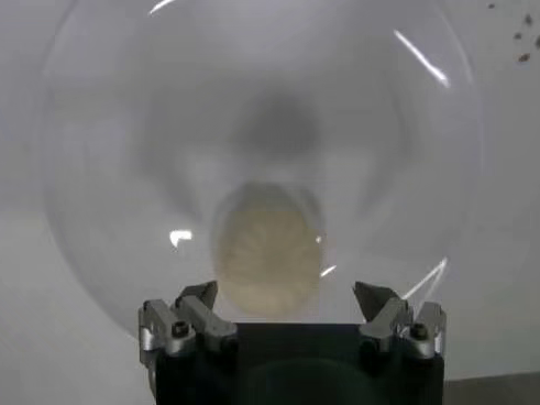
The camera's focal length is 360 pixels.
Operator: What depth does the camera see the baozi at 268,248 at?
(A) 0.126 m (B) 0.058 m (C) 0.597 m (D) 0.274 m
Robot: (D)
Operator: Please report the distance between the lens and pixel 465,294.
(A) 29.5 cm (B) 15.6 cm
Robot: (A)
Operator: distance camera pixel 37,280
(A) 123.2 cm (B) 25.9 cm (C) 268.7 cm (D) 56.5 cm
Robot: (B)
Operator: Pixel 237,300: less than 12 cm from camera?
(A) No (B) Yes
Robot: (A)
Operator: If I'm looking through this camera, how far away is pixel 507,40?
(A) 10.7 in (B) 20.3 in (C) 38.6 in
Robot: (A)
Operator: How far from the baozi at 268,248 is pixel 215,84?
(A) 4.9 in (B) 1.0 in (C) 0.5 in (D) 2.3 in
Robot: (A)
